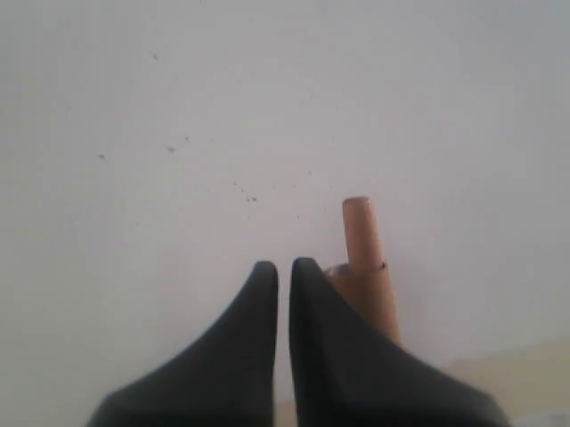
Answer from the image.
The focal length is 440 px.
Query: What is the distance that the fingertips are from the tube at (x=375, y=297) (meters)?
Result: 0.21m
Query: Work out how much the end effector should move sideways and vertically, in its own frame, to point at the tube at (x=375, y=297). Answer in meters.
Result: right 0.06m, down 0.11m
